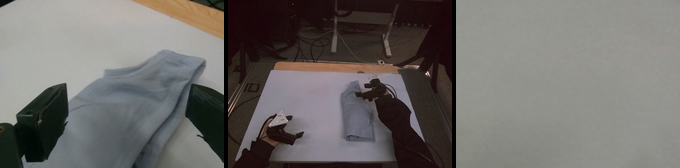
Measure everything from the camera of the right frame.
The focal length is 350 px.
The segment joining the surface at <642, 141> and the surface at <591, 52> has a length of 6.3 centimeters.
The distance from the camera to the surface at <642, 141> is 17.0 centimeters.
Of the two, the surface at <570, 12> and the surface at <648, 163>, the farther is the surface at <570, 12>.
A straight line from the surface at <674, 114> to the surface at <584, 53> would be 6.0 centimeters long.
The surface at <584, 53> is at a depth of 20.5 centimeters.
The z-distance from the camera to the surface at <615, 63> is 20.3 centimeters.
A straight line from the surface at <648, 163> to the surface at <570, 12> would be 11.1 centimeters long.
